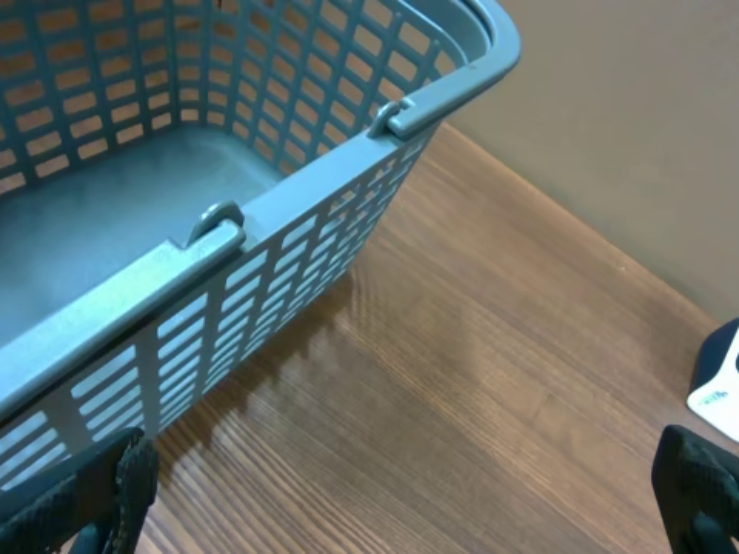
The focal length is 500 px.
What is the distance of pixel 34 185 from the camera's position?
42.5cm

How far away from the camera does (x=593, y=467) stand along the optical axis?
0.469 metres

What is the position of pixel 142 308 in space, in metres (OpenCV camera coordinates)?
(-0.063, 0.009, 0.143)

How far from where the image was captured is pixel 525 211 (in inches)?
25.91

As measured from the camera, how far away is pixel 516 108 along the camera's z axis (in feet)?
2.173

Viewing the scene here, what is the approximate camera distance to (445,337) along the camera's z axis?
0.506 m

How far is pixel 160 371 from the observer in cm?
24.6

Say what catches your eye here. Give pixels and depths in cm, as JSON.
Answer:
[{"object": "basket", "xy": [297, 183], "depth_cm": 19.4}]

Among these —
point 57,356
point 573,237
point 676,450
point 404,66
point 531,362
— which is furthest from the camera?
point 573,237

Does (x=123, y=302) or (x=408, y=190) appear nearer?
(x=123, y=302)

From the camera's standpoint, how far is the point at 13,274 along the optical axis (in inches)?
15.54

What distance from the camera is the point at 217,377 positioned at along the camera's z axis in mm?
365

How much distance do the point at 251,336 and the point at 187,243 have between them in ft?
0.651

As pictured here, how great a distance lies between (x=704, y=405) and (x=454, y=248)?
33.1 cm

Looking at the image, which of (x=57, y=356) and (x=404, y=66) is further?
(x=404, y=66)

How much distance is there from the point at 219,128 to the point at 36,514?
497 millimetres

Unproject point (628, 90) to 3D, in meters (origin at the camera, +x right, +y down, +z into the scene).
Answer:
(0.308, -0.222, 0.569)

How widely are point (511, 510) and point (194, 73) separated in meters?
0.487
